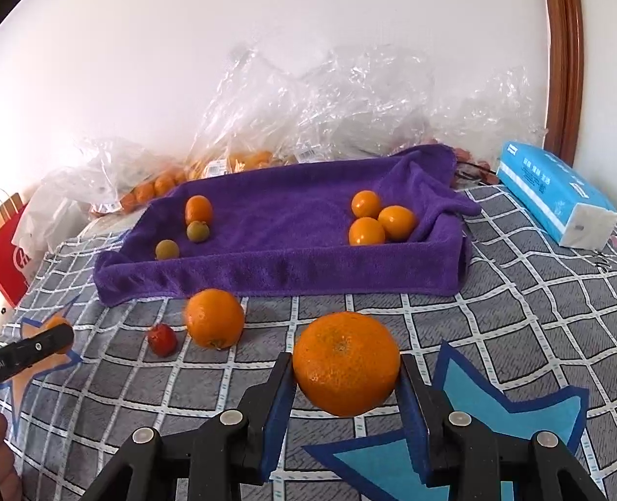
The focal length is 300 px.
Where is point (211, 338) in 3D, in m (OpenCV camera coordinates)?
(-0.066, 0.057, 0.188)

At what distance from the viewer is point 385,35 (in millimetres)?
410

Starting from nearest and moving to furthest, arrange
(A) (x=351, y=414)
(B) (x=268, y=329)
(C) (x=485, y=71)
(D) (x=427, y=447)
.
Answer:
1. (D) (x=427, y=447)
2. (A) (x=351, y=414)
3. (B) (x=268, y=329)
4. (C) (x=485, y=71)

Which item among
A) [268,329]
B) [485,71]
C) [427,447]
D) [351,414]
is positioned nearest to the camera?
[427,447]

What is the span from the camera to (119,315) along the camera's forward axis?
249mm

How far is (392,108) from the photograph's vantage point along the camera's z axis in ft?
1.155

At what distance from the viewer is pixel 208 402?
0.164 metres

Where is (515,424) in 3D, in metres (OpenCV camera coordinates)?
(0.110, 0.092, 0.113)

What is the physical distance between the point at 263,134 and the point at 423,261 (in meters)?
0.355

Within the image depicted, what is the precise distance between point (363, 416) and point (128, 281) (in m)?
0.241

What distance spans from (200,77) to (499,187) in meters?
0.534

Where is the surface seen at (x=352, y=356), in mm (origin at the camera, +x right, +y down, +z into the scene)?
(15, 36, 96)

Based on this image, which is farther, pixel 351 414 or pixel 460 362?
pixel 460 362

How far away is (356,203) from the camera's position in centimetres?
29.9

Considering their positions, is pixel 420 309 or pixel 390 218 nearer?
pixel 420 309

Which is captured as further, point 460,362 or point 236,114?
point 236,114

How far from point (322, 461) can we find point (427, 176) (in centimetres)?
28.5

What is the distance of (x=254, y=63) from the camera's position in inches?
15.23

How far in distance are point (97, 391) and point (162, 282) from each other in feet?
0.372

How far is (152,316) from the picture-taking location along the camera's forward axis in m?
0.244

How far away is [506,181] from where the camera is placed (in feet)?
1.039

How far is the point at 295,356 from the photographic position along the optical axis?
10.5cm

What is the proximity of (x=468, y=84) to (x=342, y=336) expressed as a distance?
54.5cm
